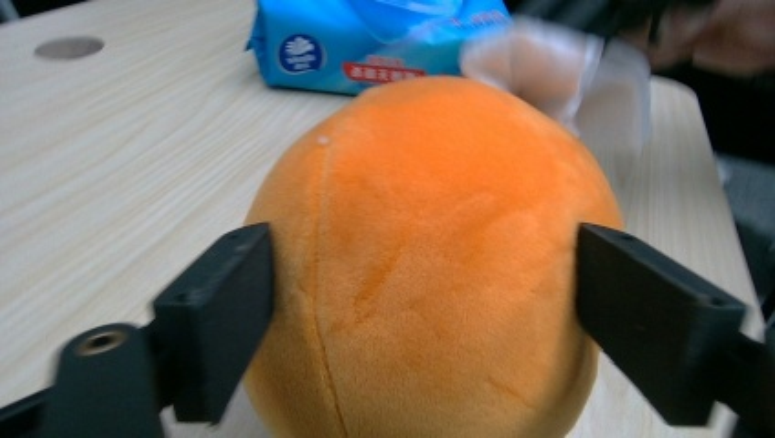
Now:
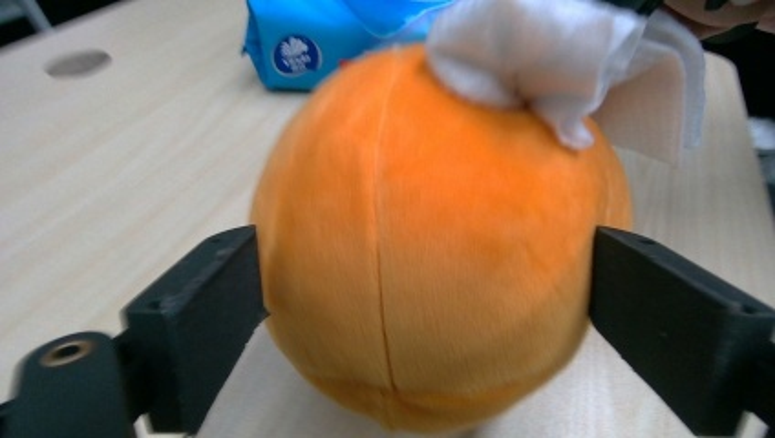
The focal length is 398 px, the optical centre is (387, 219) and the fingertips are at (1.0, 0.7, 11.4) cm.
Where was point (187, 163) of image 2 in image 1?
[187, 149]
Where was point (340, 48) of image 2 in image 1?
[345, 50]
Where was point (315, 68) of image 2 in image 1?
[318, 68]
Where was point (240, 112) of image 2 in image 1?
[240, 105]
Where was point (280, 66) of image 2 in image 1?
[284, 64]
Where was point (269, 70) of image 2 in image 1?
[272, 67]
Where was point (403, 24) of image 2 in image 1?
[407, 32]
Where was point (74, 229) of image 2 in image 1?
[68, 208]
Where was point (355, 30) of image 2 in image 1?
[360, 34]
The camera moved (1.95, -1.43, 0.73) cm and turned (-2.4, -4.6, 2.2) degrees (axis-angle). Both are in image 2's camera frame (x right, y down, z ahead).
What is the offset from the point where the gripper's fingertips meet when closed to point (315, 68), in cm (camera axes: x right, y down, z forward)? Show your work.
Match in image 1: (318, 68)
Lens distortion: small
Corrected for the turn = (318, 68) rotated by (2.4, 4.6, -2.2) degrees = (344, 53)
Disparity in x = 344 - 315 = 29 px
Pixels from centre = 344 - 387 = -43 px
Depth = (focal length × move right - pixels from centre × move ahead) / disparity = (398 × 1.95 - (-43) × 0.73) / 29 = (776.1 - (-31.39)) / 29 = 807.49 / 29 = 27.8 cm
Right of the camera = (x - centre x) × depth / focal length = (315 - 387) × 27.8 / 398 = -5.0 cm
Down from the camera = (y - centre y) × depth / focal length = (68 - 219) × 27.8 / 398 = -10.5 cm
From the fingertips = (right, down, depth) - fingertips = (-5.0, -10.5, 27.8) - (1.0, 0.7, 11.4) = (-6.0, -11.2, 16.4) cm
Would the fingertips close on that exact spot? no
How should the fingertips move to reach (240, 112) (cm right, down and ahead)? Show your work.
Match in image 1: (240, 105)
Lens distortion: small
Corrected for the turn = (240, 105) rotated by (2.4, 4.6, -2.2) degrees = (269, 95)
Disparity in x = 269 - 240 = 29 px
Pixels from centre = 269 - 387 = -118 px
Depth = (focal length × move right - pixels from centre × move ahead) / disparity = (398 × 1.95 - (-118) × 0.73) / 29 = (776.1 - (-86.14)) / 29 = 862.24 / 29 = 29.7 cm
Right of the camera ≈ -11.1 cm
Down from the camera ≈ -8.1 cm
From the fingertips = (right, down, depth) - fingertips = (-11.1, -8.1, 29.7) - (1.0, 0.7, 11.4) = (-12.1, -8.8, 18.3) cm
Would the fingertips close on that exact spot? no
